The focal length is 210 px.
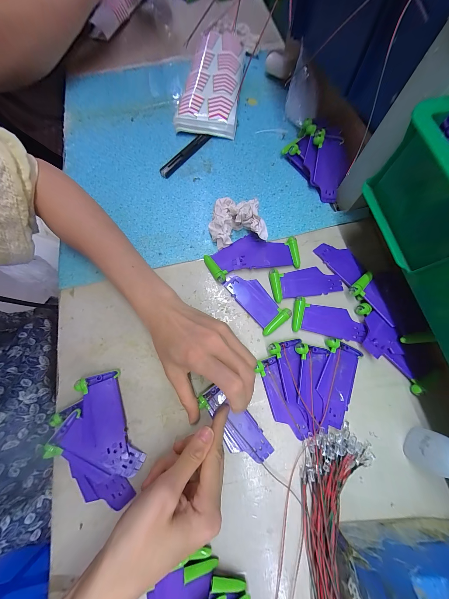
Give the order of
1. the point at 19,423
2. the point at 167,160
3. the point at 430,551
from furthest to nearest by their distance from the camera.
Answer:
1. the point at 167,160
2. the point at 19,423
3. the point at 430,551

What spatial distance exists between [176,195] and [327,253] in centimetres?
23.6

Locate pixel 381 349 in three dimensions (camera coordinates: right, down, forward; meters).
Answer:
(0.179, 0.057, 0.237)

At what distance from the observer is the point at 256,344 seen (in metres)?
0.255

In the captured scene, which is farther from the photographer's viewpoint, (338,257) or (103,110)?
(103,110)

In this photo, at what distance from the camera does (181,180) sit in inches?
12.75

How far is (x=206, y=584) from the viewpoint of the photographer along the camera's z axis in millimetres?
185

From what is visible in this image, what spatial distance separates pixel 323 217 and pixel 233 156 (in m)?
0.174

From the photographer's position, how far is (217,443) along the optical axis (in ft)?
0.646

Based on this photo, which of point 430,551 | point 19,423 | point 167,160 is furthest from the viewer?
point 167,160

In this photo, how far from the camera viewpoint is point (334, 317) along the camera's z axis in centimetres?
26.1

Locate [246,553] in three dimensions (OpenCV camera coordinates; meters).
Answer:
(0.021, 0.241, 0.196)

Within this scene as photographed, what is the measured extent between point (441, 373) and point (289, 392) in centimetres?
17.6

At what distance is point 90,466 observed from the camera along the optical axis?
0.671ft

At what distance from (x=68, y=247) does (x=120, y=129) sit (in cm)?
23.3

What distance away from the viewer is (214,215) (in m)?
0.280

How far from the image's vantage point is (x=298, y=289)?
269 millimetres

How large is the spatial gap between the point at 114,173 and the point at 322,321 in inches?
14.88

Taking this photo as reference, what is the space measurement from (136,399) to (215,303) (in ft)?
0.474

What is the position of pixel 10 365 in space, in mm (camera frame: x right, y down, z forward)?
(-261, 81, 252)

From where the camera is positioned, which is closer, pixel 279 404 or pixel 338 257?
pixel 279 404

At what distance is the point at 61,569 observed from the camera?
0.630 ft

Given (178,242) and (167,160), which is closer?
(178,242)
